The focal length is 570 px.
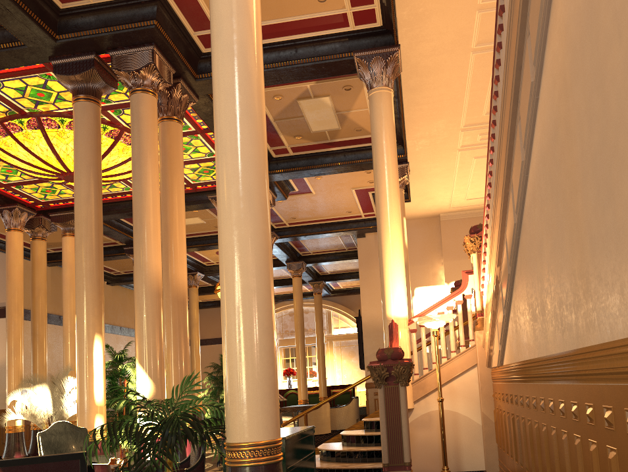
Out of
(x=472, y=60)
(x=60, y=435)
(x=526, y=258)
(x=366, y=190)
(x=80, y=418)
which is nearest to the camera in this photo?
(x=526, y=258)

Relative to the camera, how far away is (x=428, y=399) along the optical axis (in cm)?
741

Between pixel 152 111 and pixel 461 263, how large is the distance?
1145 centimetres

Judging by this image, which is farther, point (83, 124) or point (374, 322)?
point (374, 322)

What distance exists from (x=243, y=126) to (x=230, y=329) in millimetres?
1328

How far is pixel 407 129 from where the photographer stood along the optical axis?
1200cm

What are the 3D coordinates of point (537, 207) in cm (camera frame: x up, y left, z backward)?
(21, -160, -409)

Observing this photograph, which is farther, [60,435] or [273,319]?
[60,435]

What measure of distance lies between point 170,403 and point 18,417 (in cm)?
1072

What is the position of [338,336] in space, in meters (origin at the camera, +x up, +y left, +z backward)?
(-5.07, -1.27, -28.64)

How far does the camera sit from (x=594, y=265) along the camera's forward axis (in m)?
2.81

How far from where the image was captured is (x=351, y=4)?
8.10 meters

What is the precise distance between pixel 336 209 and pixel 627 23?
46.2ft

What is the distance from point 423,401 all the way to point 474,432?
2.58 ft

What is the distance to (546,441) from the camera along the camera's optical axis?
157 inches

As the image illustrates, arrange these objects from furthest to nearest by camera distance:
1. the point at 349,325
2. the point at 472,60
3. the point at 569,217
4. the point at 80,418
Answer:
the point at 349,325 > the point at 472,60 > the point at 80,418 > the point at 569,217

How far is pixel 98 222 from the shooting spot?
8.03 m

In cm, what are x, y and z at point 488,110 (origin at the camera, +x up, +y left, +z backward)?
(238, -334, -1137)

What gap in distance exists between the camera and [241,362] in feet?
11.6

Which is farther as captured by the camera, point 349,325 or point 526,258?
point 349,325

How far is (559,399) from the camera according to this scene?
11.6 feet

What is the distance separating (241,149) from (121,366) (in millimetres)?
5390

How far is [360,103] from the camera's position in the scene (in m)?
10.7
